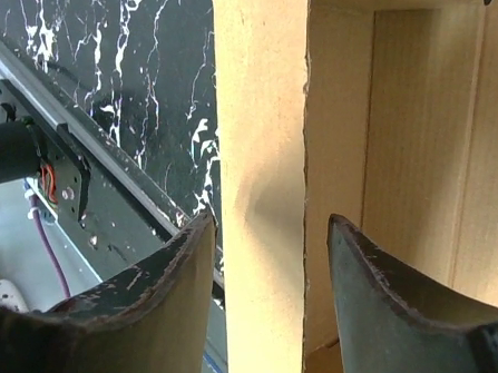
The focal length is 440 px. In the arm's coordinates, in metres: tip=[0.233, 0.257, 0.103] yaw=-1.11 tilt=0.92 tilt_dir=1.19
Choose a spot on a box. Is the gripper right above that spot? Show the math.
Box: at (441, 119)
Going straight down, the gripper lands at: (273, 226)
Error right in the image: about 0.021 m
Error up in the image: about 0.029 m
Image right, in the arm's axes = (cos(yaw), sin(yaw)) = (cos(-1.11), sin(-1.11)) = (0.445, -0.896)
Image up, in the arm's axes = (-sin(yaw), cos(yaw)) = (0.896, 0.445)
Move = error right * image right + error up * image up = 0.021 * (0.445, -0.896) + 0.029 * (0.896, 0.445) = (0.035, -0.006) m
Target = tip + move = (0.233, 0.257) + (0.035, -0.006) = (0.268, 0.251) m
Length of the move = sqrt(0.035^2 + (-0.006)^2) = 0.036 m
Lined up (within 0.02 m)? 0.036 >= 0.02, so no
